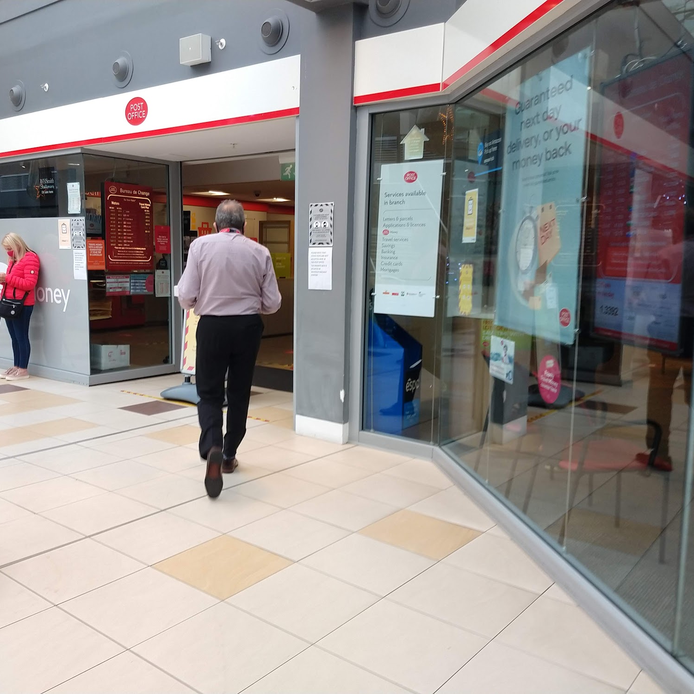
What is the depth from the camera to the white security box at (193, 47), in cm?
555.5
